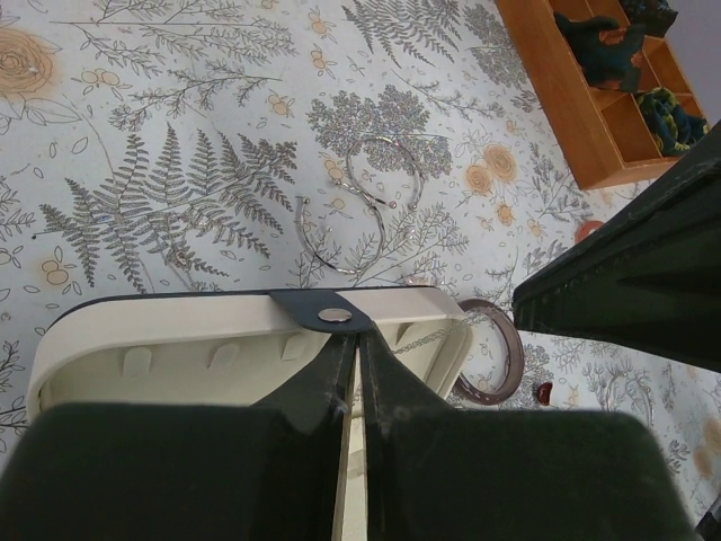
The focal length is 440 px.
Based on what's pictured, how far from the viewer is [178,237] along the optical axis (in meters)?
0.25

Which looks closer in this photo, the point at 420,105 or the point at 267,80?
the point at 267,80

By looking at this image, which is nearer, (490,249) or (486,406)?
(486,406)

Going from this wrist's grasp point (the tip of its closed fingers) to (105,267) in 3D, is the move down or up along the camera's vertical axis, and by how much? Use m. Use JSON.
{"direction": "up", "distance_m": 0.023}

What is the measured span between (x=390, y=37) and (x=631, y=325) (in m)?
0.35

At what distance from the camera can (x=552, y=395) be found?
1.153ft

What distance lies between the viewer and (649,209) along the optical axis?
12.3 cm

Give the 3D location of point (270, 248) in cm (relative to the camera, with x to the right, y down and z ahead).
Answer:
(-5.8, -1.8, 27.4)

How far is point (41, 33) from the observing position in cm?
24.7

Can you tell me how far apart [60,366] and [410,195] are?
0.27m

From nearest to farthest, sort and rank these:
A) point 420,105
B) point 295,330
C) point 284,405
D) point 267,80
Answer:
point 284,405 < point 295,330 < point 267,80 < point 420,105

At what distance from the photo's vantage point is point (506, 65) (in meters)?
0.47

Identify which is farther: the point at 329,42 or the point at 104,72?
the point at 329,42

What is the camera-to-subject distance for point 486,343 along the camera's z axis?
0.33 meters

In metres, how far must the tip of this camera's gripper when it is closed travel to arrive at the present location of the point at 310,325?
0.03

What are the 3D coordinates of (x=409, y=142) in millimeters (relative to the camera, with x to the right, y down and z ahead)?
(38, -110, 360)

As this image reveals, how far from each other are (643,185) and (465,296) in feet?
1.15

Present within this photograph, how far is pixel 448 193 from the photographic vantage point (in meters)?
0.36

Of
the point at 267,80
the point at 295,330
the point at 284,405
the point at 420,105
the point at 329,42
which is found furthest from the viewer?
the point at 420,105

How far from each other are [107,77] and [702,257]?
30.3cm

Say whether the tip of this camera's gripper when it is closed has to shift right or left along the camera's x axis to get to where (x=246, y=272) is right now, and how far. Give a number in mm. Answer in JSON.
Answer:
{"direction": "left", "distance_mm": 66}

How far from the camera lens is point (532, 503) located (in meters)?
0.03

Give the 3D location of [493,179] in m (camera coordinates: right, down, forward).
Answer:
(0.119, -0.088, 0.397)

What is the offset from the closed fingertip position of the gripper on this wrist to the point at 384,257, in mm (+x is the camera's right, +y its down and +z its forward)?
(19, -32, 164)

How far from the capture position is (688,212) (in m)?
0.11

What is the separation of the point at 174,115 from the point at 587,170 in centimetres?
39.2

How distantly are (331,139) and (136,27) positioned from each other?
0.14 metres
